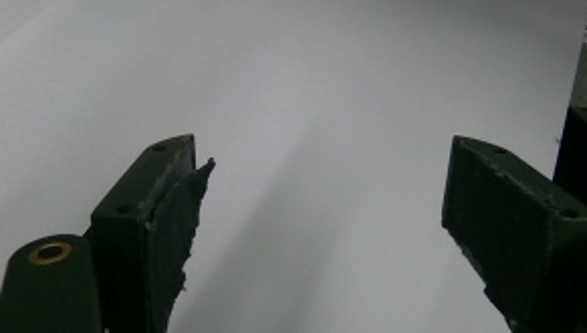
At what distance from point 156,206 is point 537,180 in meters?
0.069

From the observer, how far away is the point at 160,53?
21.1cm

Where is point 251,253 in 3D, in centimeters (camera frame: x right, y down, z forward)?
(-1.7, 3.5, 17.9)

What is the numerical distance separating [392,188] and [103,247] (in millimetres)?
155

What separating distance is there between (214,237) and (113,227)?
112 millimetres

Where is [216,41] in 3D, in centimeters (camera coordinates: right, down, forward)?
(-3.9, -6.4, 22.0)

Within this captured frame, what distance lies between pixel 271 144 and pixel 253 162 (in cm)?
1.3

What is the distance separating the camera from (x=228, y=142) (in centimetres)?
19.8

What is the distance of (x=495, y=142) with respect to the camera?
0.227 metres

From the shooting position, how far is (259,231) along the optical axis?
7.24 inches

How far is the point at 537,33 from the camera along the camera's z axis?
0.269 meters

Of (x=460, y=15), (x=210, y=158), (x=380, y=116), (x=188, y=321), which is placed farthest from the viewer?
(x=460, y=15)

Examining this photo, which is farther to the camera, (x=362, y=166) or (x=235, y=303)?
(x=362, y=166)

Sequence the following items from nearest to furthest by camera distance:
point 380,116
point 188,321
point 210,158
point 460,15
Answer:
point 188,321 → point 210,158 → point 380,116 → point 460,15

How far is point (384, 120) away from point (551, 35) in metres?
0.141

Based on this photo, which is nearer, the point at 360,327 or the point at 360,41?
the point at 360,327

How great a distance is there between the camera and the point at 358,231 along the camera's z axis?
0.192 metres

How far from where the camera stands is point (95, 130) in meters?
0.188

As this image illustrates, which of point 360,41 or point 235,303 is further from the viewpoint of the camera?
point 360,41

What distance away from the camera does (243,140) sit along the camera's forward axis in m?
0.200

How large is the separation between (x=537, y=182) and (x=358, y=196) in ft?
0.393

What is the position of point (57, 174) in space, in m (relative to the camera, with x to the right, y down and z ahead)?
(-0.097, 0.003, 0.177)

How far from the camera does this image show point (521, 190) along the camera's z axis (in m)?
0.078
